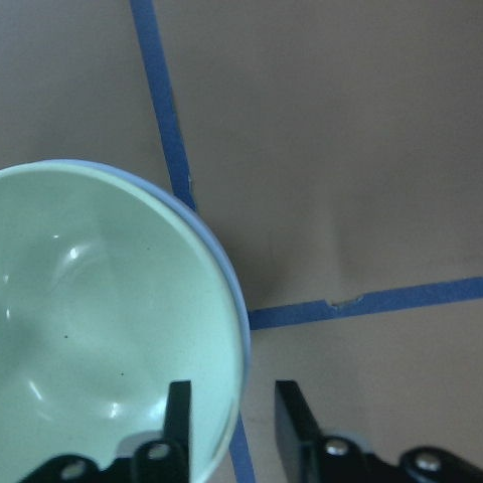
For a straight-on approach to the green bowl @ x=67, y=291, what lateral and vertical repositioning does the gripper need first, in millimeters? 74 mm to the left / 27 mm up
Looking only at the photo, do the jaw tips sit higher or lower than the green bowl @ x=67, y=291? lower
